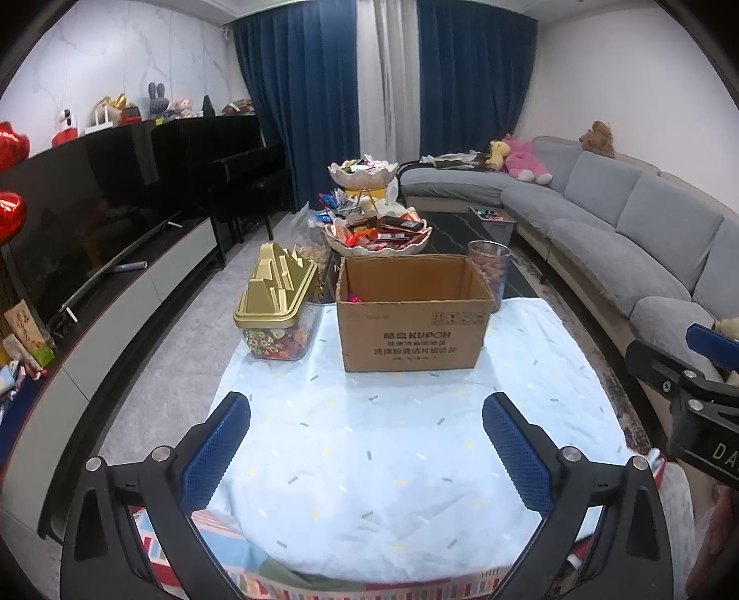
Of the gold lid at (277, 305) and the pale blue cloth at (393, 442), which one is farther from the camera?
the gold lid
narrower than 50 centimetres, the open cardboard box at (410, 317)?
yes
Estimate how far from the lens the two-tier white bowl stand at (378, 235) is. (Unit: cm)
68.0 centimetres
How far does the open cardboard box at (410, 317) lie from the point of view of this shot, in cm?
40.6 centimetres
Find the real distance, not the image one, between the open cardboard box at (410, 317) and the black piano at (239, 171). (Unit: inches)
69.7 inches
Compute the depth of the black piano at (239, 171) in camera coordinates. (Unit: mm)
1590 millimetres
